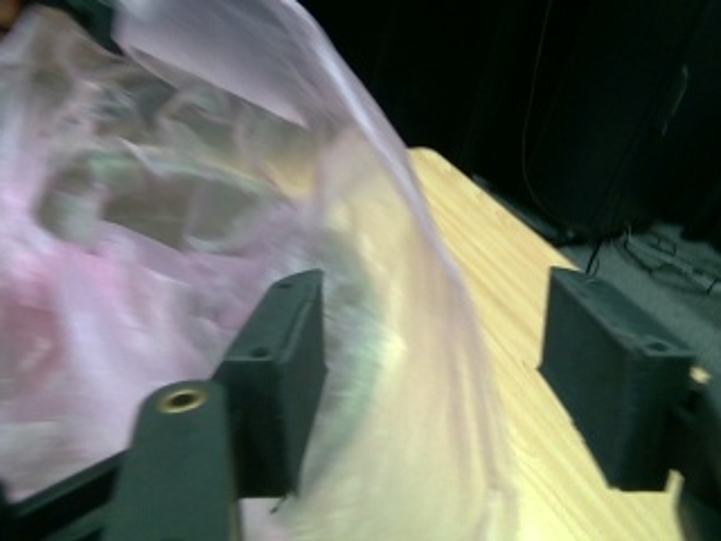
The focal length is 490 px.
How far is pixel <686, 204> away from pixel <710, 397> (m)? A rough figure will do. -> ~2.36 meters
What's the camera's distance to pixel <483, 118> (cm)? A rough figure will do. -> ~162 centimeters
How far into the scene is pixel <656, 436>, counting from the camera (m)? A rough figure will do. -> ~0.07 meters
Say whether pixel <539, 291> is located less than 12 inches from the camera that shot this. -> no
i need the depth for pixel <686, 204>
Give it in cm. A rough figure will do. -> ~198 centimeters
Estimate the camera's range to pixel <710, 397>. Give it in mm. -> ~62 millimeters
